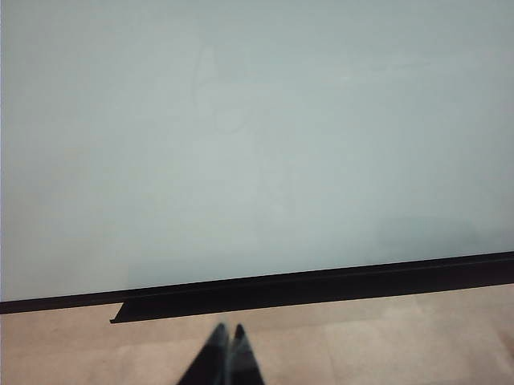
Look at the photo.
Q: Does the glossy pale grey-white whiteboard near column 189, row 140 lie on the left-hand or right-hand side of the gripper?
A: Going by the photo, left.
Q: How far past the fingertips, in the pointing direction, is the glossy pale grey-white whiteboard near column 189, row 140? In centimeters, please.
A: Close to 26.0 cm.
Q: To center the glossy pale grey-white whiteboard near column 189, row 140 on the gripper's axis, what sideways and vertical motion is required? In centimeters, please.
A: You'd move 6.3 cm to the left and 4.4 cm down.
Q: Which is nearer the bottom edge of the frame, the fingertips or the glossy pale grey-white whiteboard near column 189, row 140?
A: The fingertips are closer to the bottom edge than the glossy pale grey-white whiteboard near column 189, row 140.
